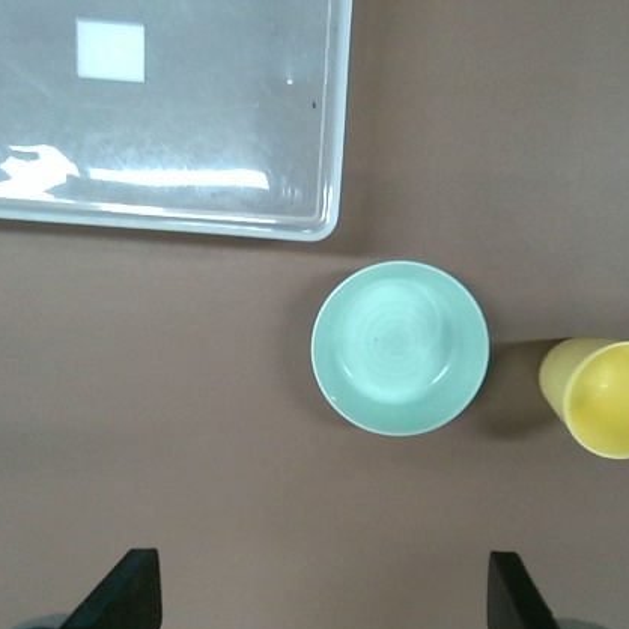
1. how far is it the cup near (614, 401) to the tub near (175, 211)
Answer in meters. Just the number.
0.343
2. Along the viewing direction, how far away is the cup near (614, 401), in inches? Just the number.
16.5
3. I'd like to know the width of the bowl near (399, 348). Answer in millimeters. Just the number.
124
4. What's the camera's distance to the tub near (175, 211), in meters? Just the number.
0.416
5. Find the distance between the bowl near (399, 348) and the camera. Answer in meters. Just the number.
0.437
